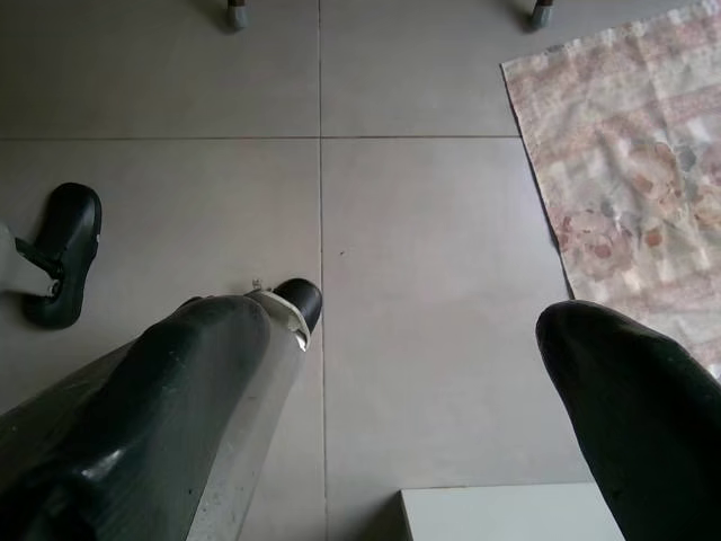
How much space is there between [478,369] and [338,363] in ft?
0.659

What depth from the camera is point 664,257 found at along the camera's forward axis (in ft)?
2.191

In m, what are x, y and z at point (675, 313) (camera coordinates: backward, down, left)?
(-0.667, 0.068, -0.464)

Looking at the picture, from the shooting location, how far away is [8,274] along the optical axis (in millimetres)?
506

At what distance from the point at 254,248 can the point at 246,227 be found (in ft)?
0.107

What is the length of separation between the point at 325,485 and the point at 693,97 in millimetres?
787

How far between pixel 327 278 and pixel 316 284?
0.018 m

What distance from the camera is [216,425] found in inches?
3.30

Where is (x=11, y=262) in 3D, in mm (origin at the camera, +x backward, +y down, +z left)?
(-502, -6, 387)

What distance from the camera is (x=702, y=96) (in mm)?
677

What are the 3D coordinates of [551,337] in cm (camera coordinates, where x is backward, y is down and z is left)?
(-9.7, 1.5, -4.1)

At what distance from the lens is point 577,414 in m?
0.091

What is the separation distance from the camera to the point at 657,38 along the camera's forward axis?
680mm

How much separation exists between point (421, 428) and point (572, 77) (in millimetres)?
564

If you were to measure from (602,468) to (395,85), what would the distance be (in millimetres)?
651

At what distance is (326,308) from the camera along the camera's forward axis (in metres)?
0.651

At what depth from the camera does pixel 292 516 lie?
0.647 metres

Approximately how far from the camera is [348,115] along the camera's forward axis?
0.657 meters
